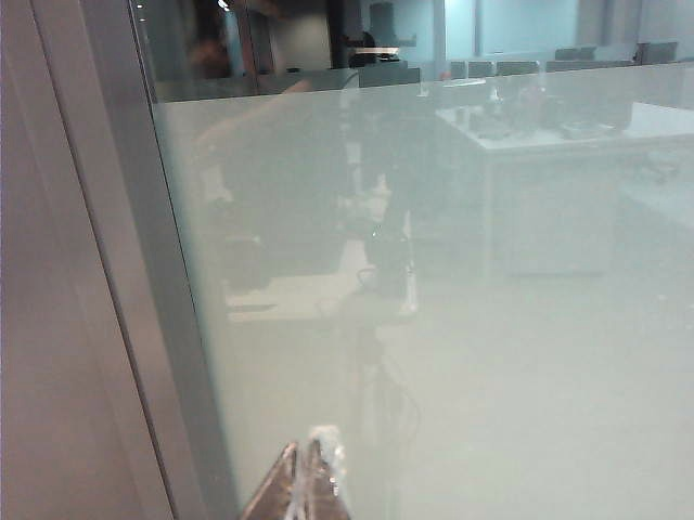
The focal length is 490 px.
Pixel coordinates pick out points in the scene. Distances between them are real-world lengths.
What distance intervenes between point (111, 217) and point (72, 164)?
0.040 m

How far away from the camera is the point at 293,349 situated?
41.7 centimetres

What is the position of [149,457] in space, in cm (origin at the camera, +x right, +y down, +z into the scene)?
(-16.6, 16.3, 40.4)

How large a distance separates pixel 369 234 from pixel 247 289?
0.110 metres

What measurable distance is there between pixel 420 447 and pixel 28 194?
14.43 inches

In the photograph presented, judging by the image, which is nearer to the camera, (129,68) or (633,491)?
(129,68)

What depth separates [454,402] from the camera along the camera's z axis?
423 millimetres

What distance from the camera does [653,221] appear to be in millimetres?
358

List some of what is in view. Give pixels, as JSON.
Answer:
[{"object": "frosted glass", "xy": [455, 325]}]

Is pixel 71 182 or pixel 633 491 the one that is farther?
pixel 633 491

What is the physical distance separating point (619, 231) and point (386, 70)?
20.5 cm

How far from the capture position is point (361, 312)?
0.400 metres

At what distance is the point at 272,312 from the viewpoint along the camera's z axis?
1.336 feet

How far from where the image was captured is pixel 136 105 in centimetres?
32.9

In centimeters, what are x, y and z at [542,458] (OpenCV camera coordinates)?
(16.7, 17.7, 43.7)

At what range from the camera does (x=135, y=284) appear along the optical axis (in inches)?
13.64

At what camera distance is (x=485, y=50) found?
12.91 inches
